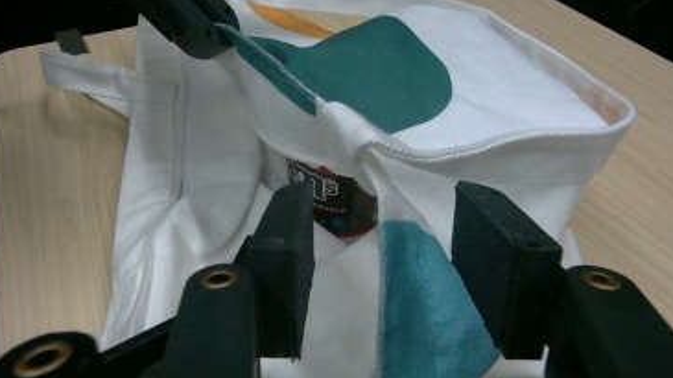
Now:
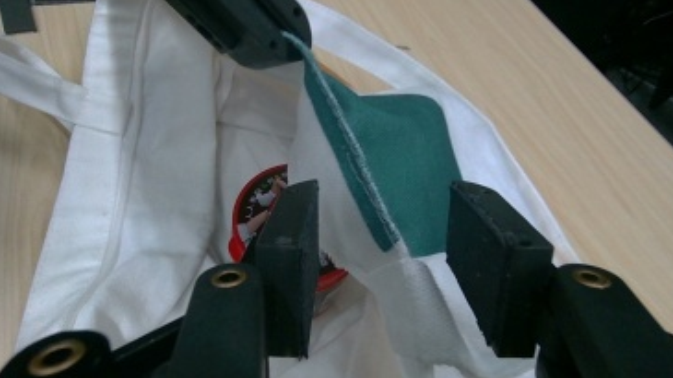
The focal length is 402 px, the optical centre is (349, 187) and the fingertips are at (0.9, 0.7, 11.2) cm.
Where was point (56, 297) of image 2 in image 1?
[137, 225]
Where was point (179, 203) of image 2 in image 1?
[229, 146]
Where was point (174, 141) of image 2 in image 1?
[215, 102]
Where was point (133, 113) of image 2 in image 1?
[180, 87]
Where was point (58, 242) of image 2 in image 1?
[131, 185]
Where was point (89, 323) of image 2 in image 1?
[167, 240]
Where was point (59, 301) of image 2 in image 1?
[141, 226]
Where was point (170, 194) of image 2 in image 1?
[220, 143]
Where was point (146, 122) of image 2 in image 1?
[191, 92]
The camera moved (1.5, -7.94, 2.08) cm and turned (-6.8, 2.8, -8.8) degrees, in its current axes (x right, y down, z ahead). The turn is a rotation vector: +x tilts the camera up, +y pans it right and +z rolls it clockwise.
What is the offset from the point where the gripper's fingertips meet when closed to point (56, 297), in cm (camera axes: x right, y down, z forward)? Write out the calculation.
Same point in image 1: (137, 225)
Lens distortion: small
Without the rotation = (137, 225) rotated by (6.8, -2.8, 8.8) degrees = (111, 142)
Parallax in y = 142 - 297 = -155 px
Pixels from centre = 142 - 187 = -45 px
Depth = (focal length · move down - pixels from centre · move ahead) / parallax = (402 · (-7.94) - (-45) · 2.08) / (-155) = (-3191.88 - (-93.6)) / (-155) = -3098.28 / (-155) = 20.0 cm
Right of the camera ≈ -14.8 cm
Down from the camera ≈ 5.5 cm
Offset = (right, down, depth) - fingertips = (-14.8, 5.5, 20.0) - (0.9, 0.7, 11.2) = (-15.7, 4.8, 8.8) cm
Between the fingers? no
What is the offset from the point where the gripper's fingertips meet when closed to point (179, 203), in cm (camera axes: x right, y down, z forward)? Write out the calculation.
Same point in image 1: (229, 146)
Lens distortion: small
Without the rotation = (229, 146) rotated by (6.8, -2.8, 8.8) degrees = (216, 76)
Parallax in y = 76 - 203 = -127 px
Pixels from centre = 76 - 187 = -111 px
Depth = (focal length · move down - pixels from centre · move ahead) / parallax = (402 · (-7.94) - (-111) · 2.08) / (-127) = (-3191.88 - (-230.88)) / (-127) = -2961 / (-127) = 23.3 cm
Right of the camera = (x - centre x) · depth / focal length = (179 - 349) · 23.3 / 402 = -9.9 cm
Down from the camera = (y - centre y) · depth / focal length = (203 - 187) · 23.3 / 402 = 0.9 cm
Offset = (right, down, depth) - fingertips = (-9.9, 0.9, 23.3) - (0.9, 0.7, 11.2) = (-10.8, 0.2, 12.1) cm
Between the fingers? no
